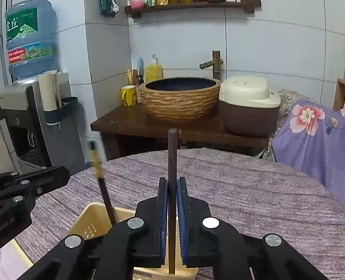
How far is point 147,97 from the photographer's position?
83.8 cm

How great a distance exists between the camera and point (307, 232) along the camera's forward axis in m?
0.308

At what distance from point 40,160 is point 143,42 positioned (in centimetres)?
90.3

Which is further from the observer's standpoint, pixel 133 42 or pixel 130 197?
pixel 133 42

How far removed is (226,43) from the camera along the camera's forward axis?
1001mm

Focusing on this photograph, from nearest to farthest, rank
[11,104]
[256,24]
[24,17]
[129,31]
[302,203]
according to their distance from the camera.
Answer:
[302,203], [24,17], [11,104], [256,24], [129,31]

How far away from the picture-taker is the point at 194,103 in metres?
0.790

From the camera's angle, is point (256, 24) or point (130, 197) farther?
point (256, 24)

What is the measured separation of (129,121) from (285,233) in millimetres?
787

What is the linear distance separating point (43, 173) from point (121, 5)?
1.201 m

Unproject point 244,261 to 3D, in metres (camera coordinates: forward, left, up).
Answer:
(0.055, -0.024, -0.040)

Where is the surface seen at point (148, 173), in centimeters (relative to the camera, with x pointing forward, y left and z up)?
(54.7, 6.4, -9.1)

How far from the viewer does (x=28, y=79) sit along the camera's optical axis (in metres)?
0.765

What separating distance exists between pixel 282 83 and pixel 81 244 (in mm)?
1195

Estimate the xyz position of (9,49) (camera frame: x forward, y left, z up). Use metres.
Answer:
(0.658, 0.776, 0.424)

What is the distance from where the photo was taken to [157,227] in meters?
0.079

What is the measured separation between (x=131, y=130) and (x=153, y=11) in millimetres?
734

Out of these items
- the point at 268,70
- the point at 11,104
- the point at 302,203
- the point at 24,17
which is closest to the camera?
the point at 302,203

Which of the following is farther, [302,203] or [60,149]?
[60,149]

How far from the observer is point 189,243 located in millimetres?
71

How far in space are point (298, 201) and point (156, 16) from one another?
115.3 cm

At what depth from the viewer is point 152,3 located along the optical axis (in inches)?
36.28

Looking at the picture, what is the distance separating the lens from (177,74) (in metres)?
1.165
